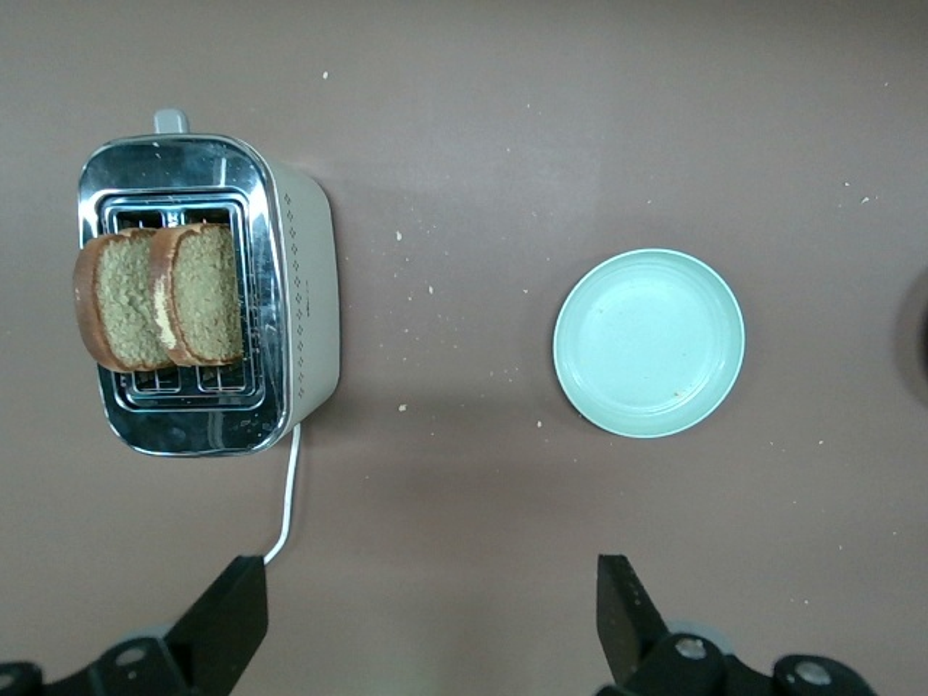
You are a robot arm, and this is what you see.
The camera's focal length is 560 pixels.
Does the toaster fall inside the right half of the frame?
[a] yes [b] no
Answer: b
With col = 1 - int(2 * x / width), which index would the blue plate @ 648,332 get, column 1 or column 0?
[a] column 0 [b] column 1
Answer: a
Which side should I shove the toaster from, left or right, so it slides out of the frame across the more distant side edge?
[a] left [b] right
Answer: a
